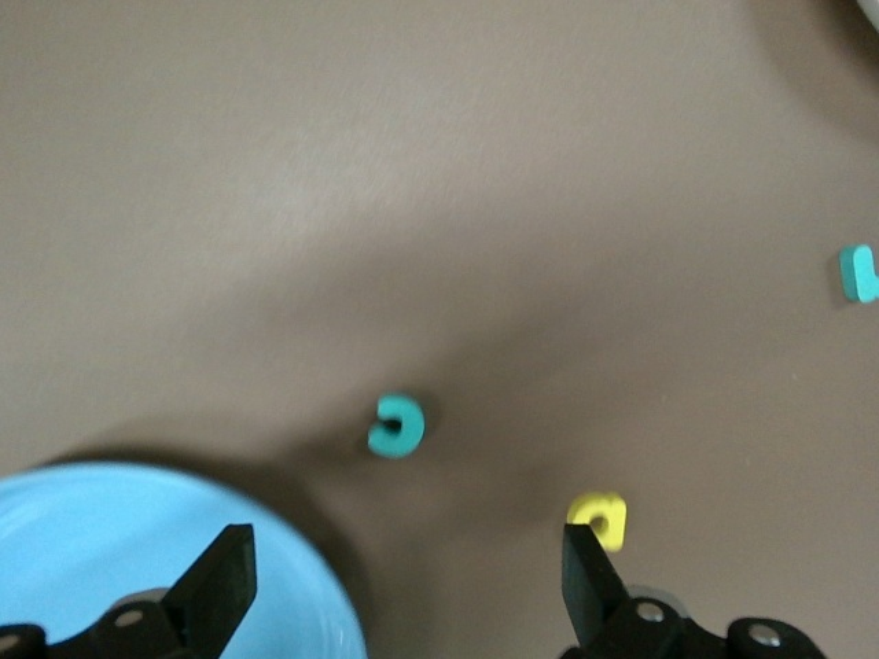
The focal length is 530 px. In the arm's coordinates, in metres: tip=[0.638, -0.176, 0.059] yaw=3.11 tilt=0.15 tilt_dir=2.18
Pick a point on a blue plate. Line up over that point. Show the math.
Blue plate: pixel (122, 549)
Going straight down, the gripper lands at: (405, 453)
Gap right in the picture ≈ -0.119 m
Gap up in the picture ≈ -0.037 m
Picture right, in the arm's axes = (cos(yaw), sin(yaw)) = (cos(3.11), sin(3.11)) = (-1.000, 0.032)
Picture up, in the arm's axes = (-sin(yaw), cos(yaw)) = (-0.032, -1.000)
Move = gap right · picture right + gap up · picture up = -0.119 · (-1.000, 0.032) + (-0.037) · (-0.032, -1.000) = (0.120, 0.033) m
New position = tip + move = (0.638, -0.176) + (0.120, 0.033) = (0.758, -0.143) m
Distance to move = √(0.120² + 0.033²) = 0.124 m
Lined up to begin with (within 0.02 m)? 0.124 ≥ 0.02, so no
